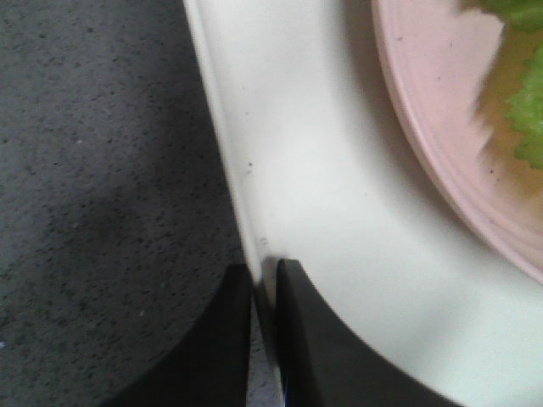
camera range to point [238, 140] (m): 0.133
viewer distance to point [521, 334] (m): 0.155
point [396, 223] depth (m): 0.149
camera depth of point [204, 275] (m): 0.249
camera range to point [439, 192] (m): 0.145
